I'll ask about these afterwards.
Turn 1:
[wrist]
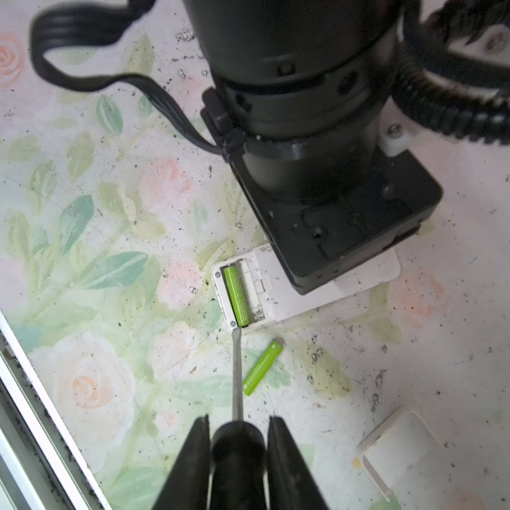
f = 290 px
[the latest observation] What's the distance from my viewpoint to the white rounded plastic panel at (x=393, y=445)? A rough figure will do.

Approx. 216 millimetres.

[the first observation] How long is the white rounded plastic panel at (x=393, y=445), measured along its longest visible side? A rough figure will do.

Approx. 56 millimetres.

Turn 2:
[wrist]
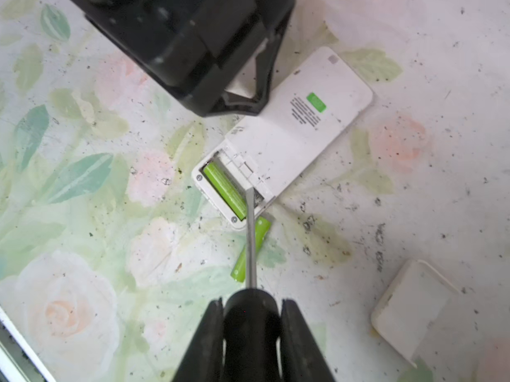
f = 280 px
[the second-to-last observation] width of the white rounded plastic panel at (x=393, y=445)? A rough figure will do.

Approx. 39 millimetres.

